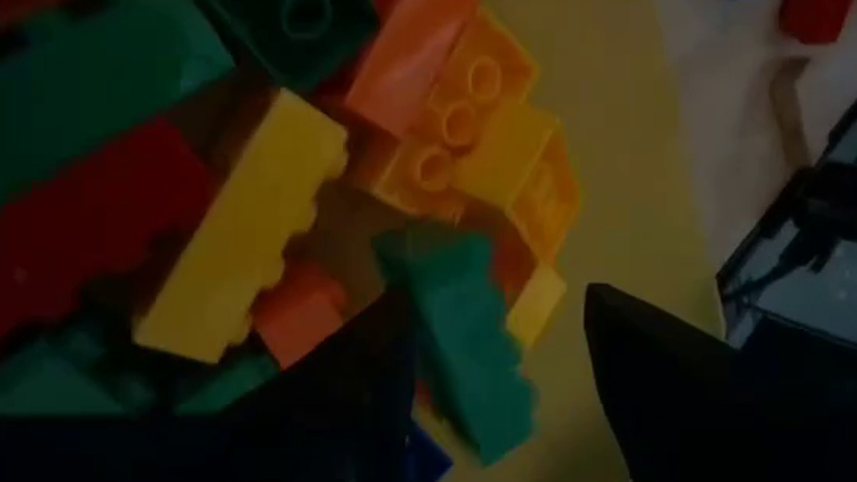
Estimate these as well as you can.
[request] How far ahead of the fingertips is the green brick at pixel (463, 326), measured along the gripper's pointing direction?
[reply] Estimated 0.009 metres.
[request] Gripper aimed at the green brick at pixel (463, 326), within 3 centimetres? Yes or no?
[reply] yes
